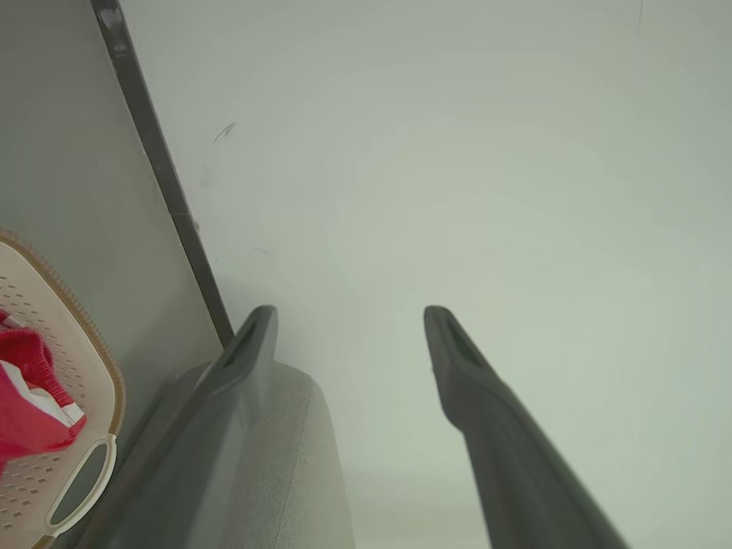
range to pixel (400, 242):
81.8 cm
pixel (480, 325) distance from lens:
91.6 cm
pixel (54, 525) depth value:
34.4 cm
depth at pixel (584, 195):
72.5 cm
